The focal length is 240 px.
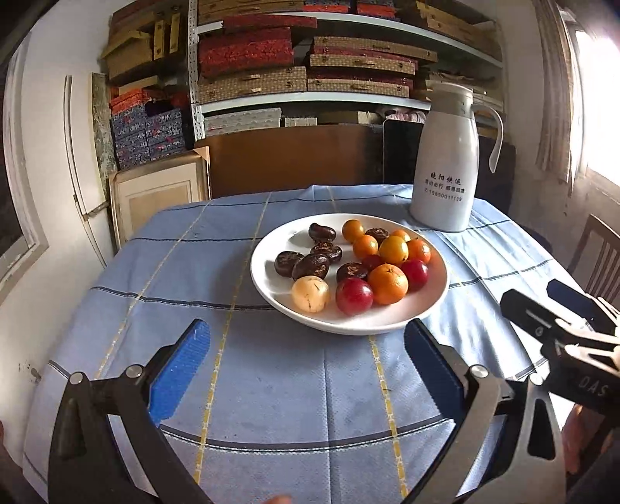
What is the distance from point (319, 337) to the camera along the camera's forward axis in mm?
240

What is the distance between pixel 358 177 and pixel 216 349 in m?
1.124

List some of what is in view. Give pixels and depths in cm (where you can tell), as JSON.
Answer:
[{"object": "white thermos jug", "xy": [446, 163], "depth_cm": 36.4}, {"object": "chair", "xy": [597, 252]}, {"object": "white plate", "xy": [271, 289]}]

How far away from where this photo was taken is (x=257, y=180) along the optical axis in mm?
1129

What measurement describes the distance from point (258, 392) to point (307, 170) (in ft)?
3.582

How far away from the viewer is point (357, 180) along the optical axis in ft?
3.843

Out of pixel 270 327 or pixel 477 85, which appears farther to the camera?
pixel 477 85

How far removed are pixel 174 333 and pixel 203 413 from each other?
0.109 meters

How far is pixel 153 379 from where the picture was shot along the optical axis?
2.37 inches

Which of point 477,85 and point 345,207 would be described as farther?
point 477,85

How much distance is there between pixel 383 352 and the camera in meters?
0.217

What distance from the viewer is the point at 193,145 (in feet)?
3.561

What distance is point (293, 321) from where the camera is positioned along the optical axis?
0.259 metres

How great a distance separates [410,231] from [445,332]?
0.594ft

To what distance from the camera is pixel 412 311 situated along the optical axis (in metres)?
0.243

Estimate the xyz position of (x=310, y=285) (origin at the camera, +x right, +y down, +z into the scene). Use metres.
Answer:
(0.005, 0.031, 0.245)

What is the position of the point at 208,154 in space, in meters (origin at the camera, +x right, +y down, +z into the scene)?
(-0.481, -0.497, 1.029)

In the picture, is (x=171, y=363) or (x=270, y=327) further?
(x=270, y=327)
